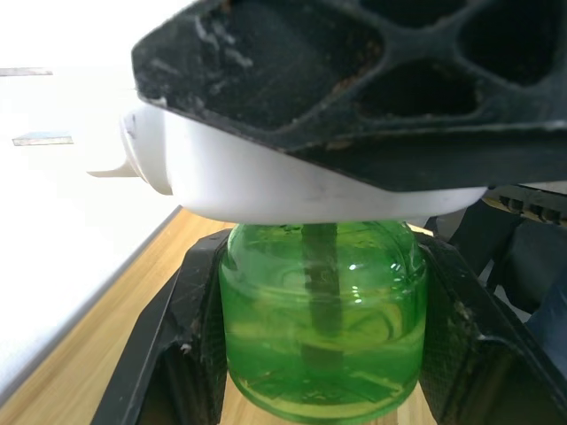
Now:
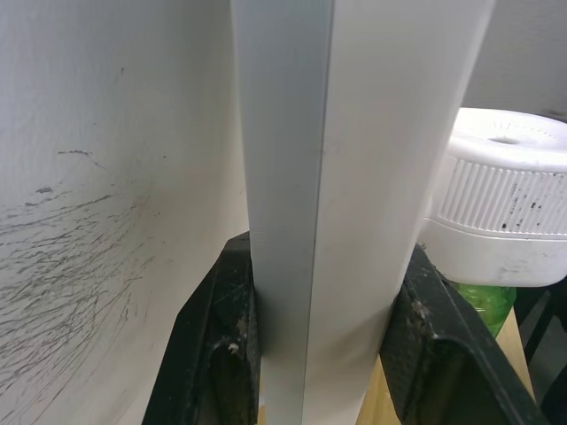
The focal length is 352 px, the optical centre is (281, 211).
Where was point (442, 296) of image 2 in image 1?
on the gripper
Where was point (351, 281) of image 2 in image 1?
out of view
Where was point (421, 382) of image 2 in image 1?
on the gripper
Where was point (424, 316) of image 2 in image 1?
on the gripper
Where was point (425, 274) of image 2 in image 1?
on the gripper
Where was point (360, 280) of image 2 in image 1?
out of view
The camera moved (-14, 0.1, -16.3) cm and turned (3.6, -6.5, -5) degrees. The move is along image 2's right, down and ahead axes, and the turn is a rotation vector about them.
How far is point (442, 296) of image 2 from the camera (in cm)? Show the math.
Match in image 1: it moves with the camera, so can't triangulate
Depth ≈ 6.3 cm
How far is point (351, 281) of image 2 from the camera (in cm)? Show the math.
Match in image 1: out of view, so can't triangulate
Depth ≈ 6.1 cm
